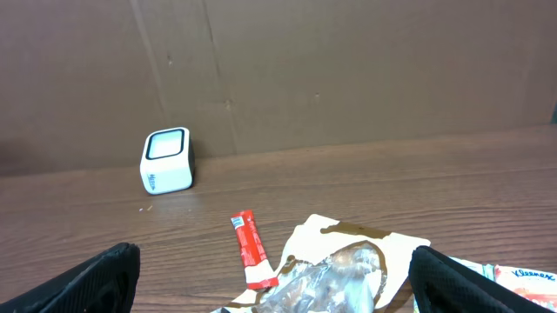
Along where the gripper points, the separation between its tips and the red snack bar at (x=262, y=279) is fifteen centimetres.
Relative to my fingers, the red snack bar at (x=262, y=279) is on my left.
